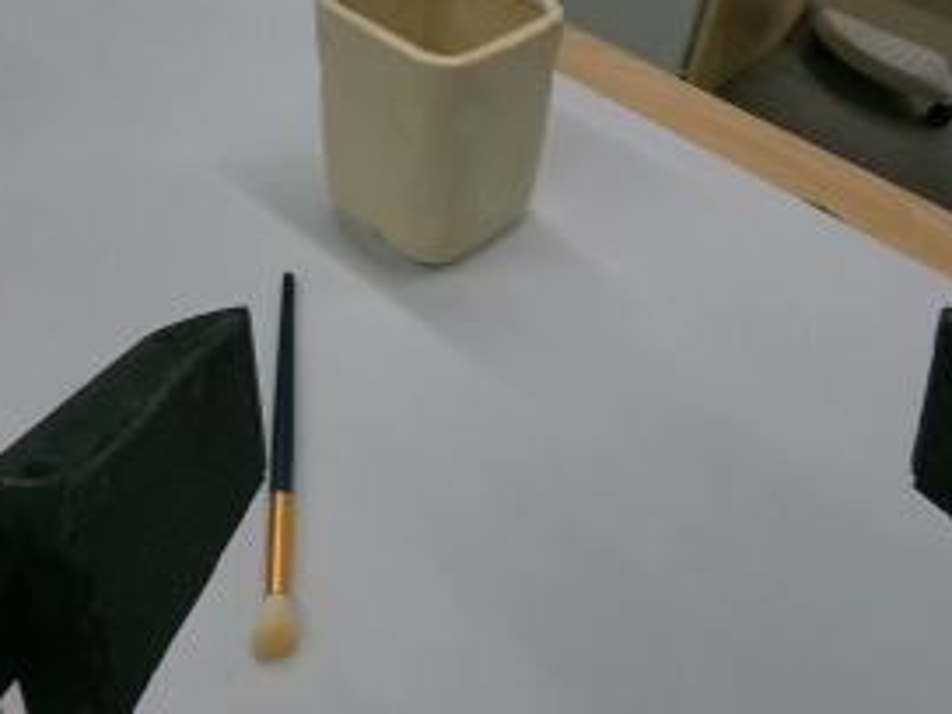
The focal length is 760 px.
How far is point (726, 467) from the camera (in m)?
0.292
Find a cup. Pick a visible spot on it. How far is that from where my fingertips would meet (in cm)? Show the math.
Where the fingertips would meet: pixel (580, 337), depth ≈ 11.2 cm
Cup: pixel (439, 103), depth ≈ 28.0 cm
Forward = object depth − fingertip depth = 28.0 − 11.2 = 16.8 cm
Right of the fingertips ≈ -3.8 cm
Down from the fingertips ≈ -7.6 cm
Total distance = √(forward² + right² + down²) = √(16.8² + (-3.8)² + (-7.6)²) = 18.8 cm
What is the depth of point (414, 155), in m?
0.299
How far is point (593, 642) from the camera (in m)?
0.240
